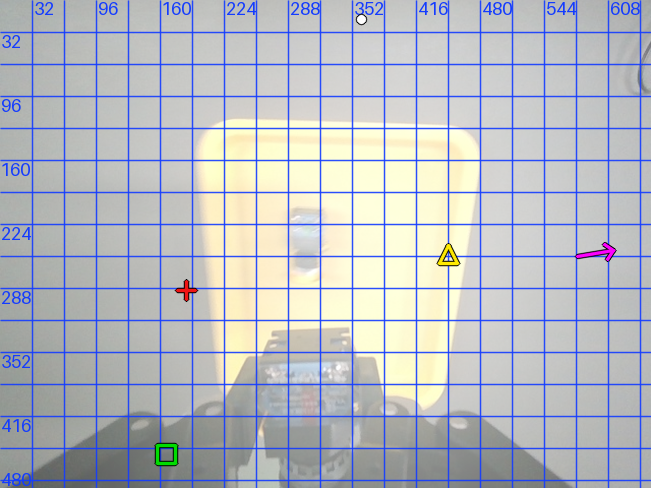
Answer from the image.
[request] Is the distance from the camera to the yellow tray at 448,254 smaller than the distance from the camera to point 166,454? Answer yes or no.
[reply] No.
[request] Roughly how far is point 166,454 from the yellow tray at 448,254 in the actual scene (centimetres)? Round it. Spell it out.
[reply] Thirty-five centimetres.
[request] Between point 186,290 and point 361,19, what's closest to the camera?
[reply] Point 361,19.
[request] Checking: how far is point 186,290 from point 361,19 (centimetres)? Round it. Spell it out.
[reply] Thirty-four centimetres.
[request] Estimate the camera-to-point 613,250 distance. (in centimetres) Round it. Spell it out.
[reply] Forty-three centimetres.
